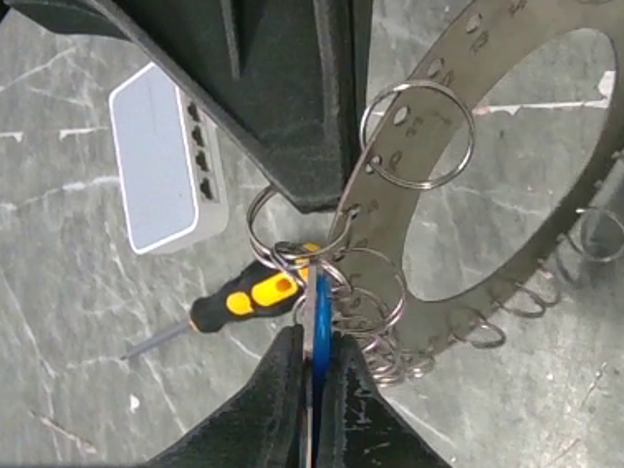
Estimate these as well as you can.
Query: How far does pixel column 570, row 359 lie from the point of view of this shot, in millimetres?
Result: 264 millimetres
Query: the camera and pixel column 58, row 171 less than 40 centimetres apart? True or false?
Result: false
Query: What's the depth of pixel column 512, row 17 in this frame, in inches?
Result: 5.8 inches
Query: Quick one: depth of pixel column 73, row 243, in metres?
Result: 0.529 metres
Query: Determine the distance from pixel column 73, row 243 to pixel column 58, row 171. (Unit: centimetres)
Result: 5.8 centimetres
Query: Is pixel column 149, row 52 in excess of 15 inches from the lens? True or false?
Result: false
